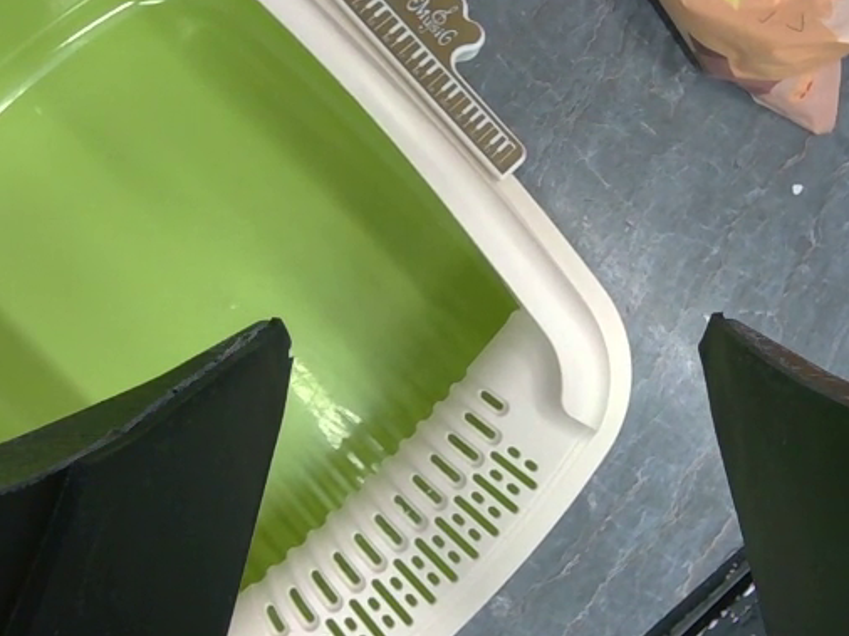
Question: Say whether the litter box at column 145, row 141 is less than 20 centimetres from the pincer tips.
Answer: No.

